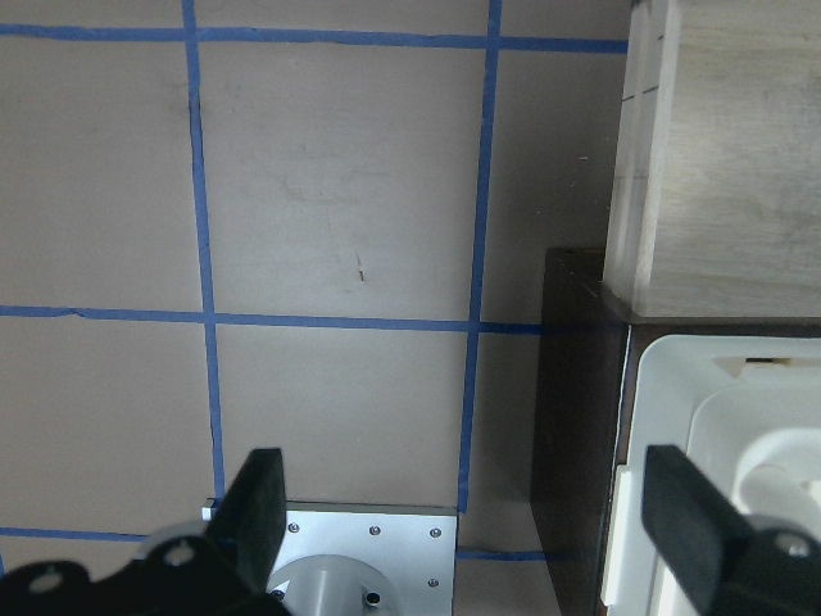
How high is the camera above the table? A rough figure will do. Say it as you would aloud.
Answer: Fifty-one centimetres
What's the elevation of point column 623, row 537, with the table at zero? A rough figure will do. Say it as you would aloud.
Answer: Twenty-two centimetres
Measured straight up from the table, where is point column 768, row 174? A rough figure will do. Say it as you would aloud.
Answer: Twelve centimetres
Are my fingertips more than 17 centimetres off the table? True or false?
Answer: True
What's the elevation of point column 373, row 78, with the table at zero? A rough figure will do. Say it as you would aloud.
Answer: Zero centimetres
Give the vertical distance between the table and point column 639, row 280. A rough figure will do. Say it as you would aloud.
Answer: Seventeen centimetres
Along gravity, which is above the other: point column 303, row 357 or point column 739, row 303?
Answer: Point column 739, row 303
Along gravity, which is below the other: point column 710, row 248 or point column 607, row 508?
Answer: Point column 710, row 248
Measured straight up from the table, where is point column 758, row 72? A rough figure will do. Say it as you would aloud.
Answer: Twelve centimetres
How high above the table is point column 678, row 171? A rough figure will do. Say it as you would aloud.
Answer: Twelve centimetres
